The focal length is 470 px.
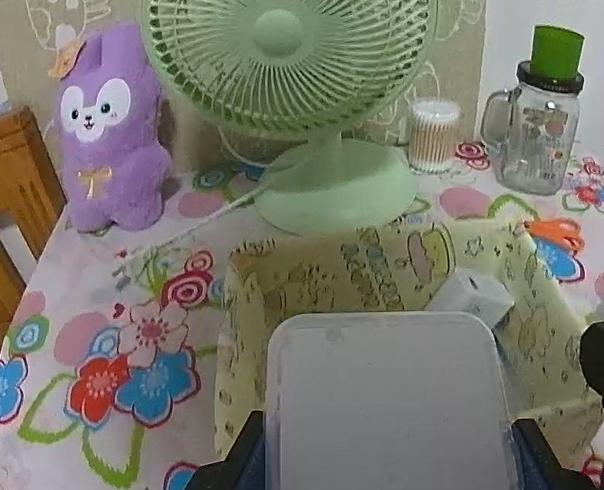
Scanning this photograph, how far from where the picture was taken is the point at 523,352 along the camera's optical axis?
281 mm

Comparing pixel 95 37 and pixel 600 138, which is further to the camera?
pixel 600 138

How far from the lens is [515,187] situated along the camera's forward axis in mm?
488

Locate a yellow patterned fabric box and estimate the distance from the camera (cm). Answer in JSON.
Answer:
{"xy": [545, 302], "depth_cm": 25.2}

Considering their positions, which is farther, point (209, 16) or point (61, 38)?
point (61, 38)

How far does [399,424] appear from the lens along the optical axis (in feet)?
0.315

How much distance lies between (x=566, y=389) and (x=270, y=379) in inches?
7.89

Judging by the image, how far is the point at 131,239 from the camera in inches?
19.58

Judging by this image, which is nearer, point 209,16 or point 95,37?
point 209,16

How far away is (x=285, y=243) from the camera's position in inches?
11.85

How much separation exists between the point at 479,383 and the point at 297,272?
8.55 inches

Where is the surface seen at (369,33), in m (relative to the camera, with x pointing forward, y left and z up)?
(0.298, -0.040, 0.145)

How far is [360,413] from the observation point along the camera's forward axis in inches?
3.88

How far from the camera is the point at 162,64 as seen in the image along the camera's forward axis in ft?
1.131

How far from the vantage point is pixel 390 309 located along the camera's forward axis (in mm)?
332

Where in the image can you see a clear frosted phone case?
(396, 486)

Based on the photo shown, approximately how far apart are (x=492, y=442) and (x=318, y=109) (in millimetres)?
296

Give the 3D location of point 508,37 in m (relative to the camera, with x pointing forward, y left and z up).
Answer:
(0.509, -0.242, 0.267)

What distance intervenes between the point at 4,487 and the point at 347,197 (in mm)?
413
